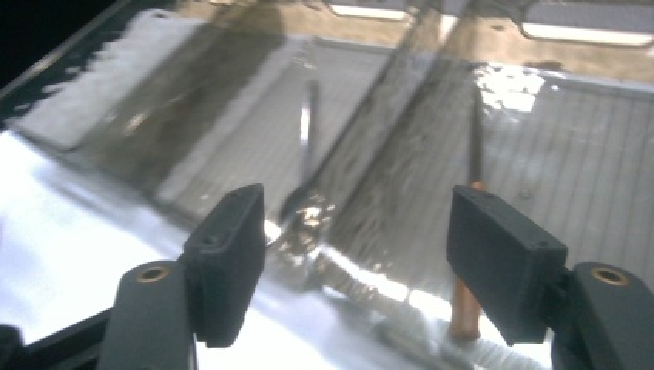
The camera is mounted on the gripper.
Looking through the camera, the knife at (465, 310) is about 17.7 centimeters away.
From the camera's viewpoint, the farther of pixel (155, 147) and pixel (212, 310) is pixel (155, 147).
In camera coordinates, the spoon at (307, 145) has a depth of 29.3 centimeters.
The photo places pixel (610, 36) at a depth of 24.1 centimeters.
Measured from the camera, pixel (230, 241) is 6.9 centimeters away.
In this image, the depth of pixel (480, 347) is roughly 17.7 centimeters.
